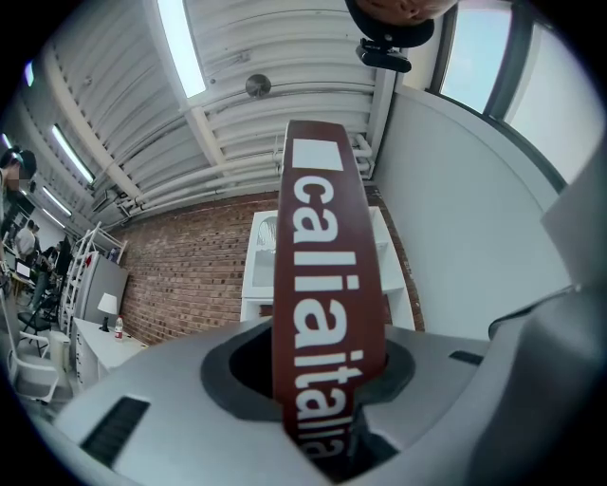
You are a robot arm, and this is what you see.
Query: How far from the camera would you say the spot at 188,233 is? Reply in plain English.
Result: The estimated depth of the spot at 188,233 from the camera is 1.49m.
Query: How much distance separates the camera from the spot at 378,141? Reply in plain English.
Result: Looking through the camera, the spot at 378,141 is about 1.28m away.
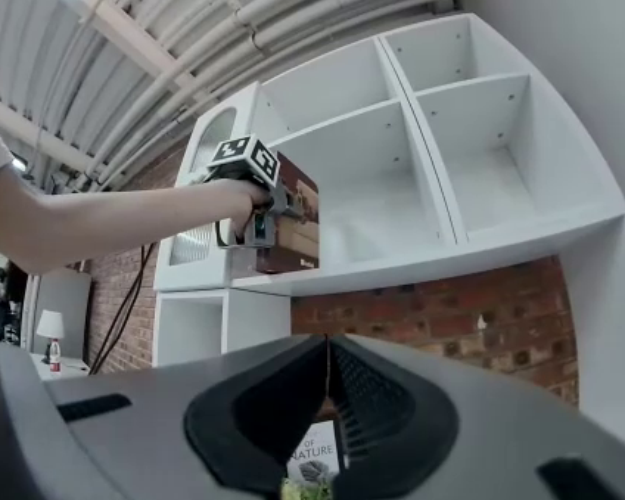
Query: How far from the camera would you say the spot at 491,367 is? Reply in plain English.
Result: The estimated depth of the spot at 491,367 from the camera is 0.41m.
Query: How much distance separates the camera from the spot at 322,165? Reply in plain English.
Result: Looking through the camera, the spot at 322,165 is about 0.56m away.
